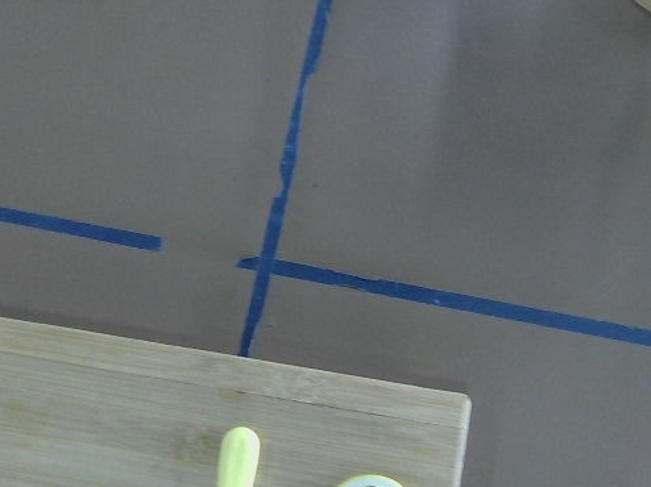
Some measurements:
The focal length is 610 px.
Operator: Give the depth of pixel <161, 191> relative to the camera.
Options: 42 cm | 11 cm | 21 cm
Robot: 42 cm
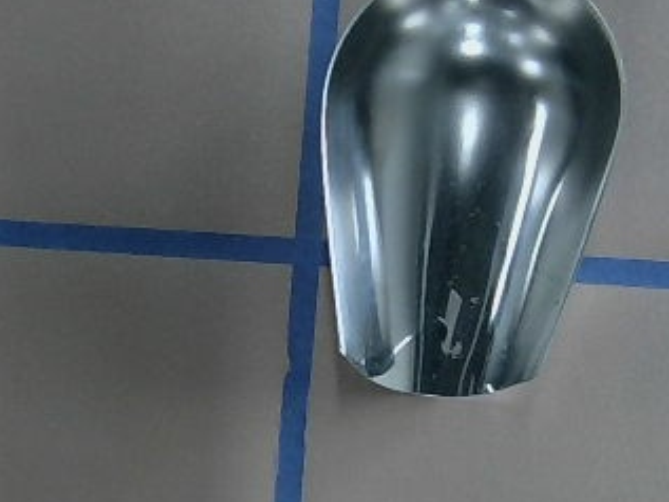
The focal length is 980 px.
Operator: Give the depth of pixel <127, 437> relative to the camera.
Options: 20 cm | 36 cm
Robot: 36 cm
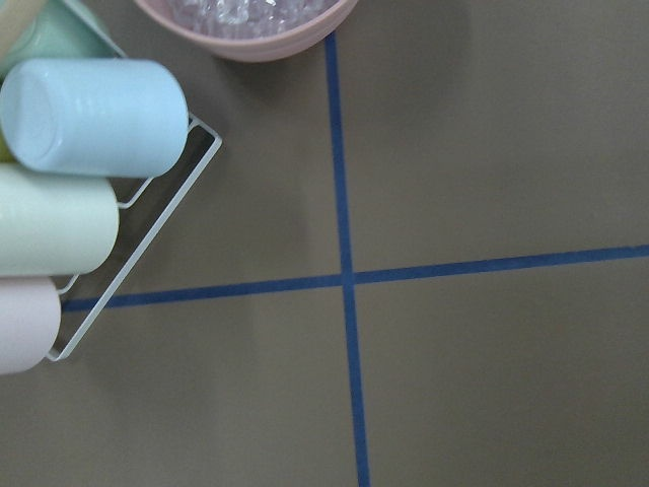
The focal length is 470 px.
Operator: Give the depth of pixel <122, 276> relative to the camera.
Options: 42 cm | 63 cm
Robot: 42 cm
